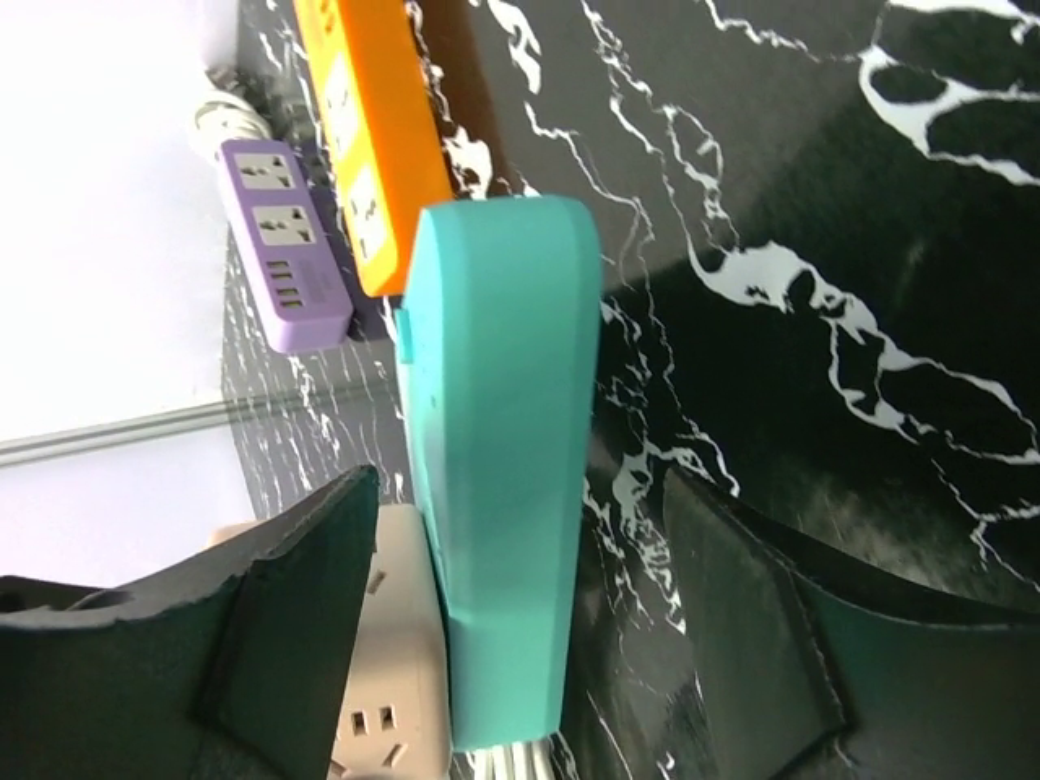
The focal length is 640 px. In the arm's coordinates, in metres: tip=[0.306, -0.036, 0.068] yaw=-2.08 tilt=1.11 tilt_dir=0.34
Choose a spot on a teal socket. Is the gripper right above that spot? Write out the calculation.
Teal socket: at (496, 488)
Where the gripper would land: (519, 479)
Gap right in the picture ≈ 0.013 m (as if seen from straight overhead; perspective puts the point's pixel left of the landing spot)
Gap up in the picture ≈ 0.005 m
Picture right, in the arm's axes = (cos(yaw), sin(yaw)) = (cos(-2.08), sin(-2.08)) = (-0.487, -0.873)
Picture up, in the arm's axes = (-sin(yaw), cos(yaw)) = (0.873, -0.487)
Move = gap right × picture right + gap up × picture up = 0.013 × (-0.487, -0.873) + 0.005 × (0.873, -0.487) = (-0.002, -0.014) m
Goal = tip + move = (0.306, -0.036) + (-0.002, -0.014) = (0.304, -0.050) m
Length of the move = √((-0.002)² + (-0.014)²) = 0.014 m
Lined up (within 0.02 m)? 0.014 < 0.02, so yes
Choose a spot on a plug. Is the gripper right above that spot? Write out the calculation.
Plug: at (389, 650)
Where the gripper would land: (519, 479)
Gap right in the picture ≈ -0.003 m
Gap up in the picture ≈ -0.035 m
Picture right, in the arm's axes = (cos(yaw), sin(yaw)) = (cos(-2.08), sin(-2.08)) = (-0.487, -0.873)
Picture up, in the arm's axes = (-sin(yaw), cos(yaw)) = (0.873, -0.487)
Move = gap right × picture right + gap up × picture up = -0.003 × (-0.487, -0.873) + (-0.035) × (0.873, -0.487) = (-0.029, 0.020) m
Goal = tip + move = (0.306, -0.036) + (-0.029, 0.020) = (0.277, -0.016) m
Length of the move = √((-0.029)² + 0.020²) = 0.035 m
Lined up (within 0.02 m)? 0.035 ≥ 0.02, so no
